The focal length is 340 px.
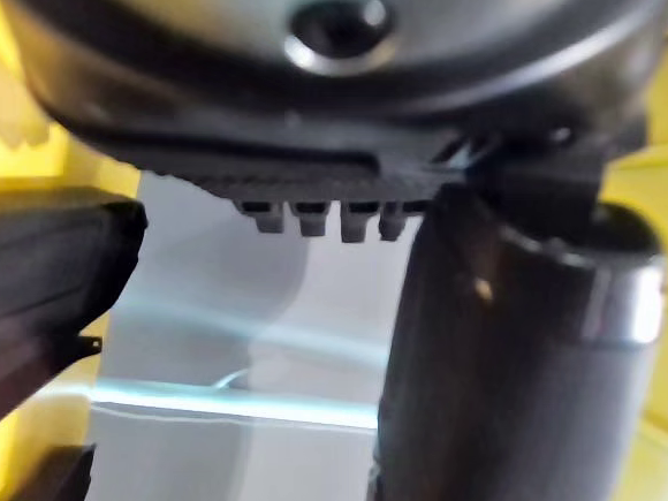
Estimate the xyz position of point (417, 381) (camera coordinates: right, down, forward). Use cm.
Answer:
(1.4, 2.2, 5.7)

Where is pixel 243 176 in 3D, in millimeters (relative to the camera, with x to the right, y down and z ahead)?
(-17, -14, 67)

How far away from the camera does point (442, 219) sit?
54mm

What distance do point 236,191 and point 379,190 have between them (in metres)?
0.032

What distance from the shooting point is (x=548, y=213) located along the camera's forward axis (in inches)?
1.90

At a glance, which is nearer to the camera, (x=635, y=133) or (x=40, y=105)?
(x=40, y=105)

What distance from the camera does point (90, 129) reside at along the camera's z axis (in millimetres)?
54

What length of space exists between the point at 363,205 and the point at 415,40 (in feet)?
0.205

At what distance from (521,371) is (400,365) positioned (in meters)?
0.022

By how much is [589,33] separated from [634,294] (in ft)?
0.105

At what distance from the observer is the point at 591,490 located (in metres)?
0.044

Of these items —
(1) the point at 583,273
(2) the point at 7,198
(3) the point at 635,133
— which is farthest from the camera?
(2) the point at 7,198

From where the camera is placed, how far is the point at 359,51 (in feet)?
0.150

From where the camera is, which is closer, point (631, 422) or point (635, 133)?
point (631, 422)

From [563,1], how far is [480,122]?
0.051 feet

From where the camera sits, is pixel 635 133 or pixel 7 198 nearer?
pixel 635 133

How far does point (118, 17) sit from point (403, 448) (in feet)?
0.253

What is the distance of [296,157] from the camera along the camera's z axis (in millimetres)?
57

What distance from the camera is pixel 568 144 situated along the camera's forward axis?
5.2cm

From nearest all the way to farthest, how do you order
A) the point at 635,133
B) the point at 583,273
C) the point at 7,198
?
the point at 583,273, the point at 635,133, the point at 7,198

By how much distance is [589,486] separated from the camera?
4.4 centimetres

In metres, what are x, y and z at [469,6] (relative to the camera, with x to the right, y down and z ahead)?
(0.016, -0.029, 0.042)

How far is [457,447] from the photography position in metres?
0.050
